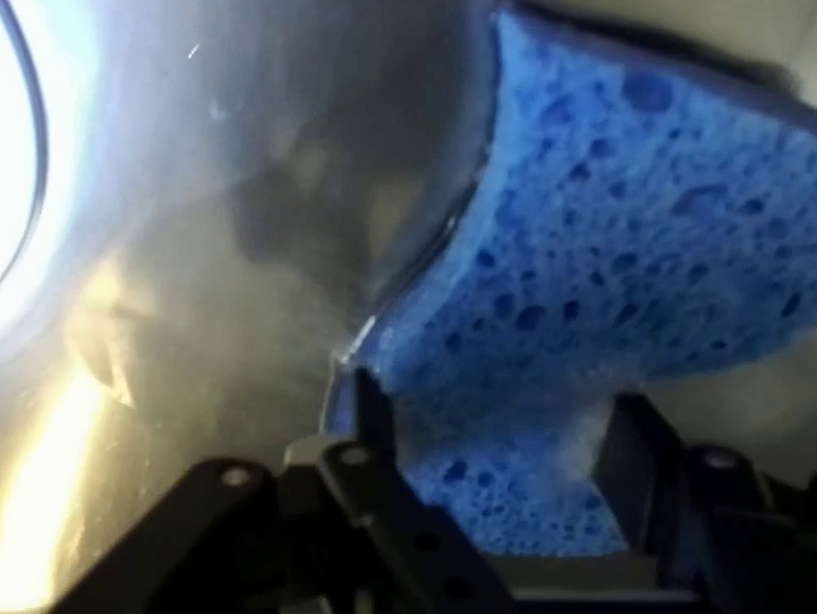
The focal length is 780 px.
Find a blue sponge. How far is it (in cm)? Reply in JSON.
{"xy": [687, 208], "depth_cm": 13.6}
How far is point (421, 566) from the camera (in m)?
0.09
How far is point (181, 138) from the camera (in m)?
0.14
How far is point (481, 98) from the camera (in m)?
0.14
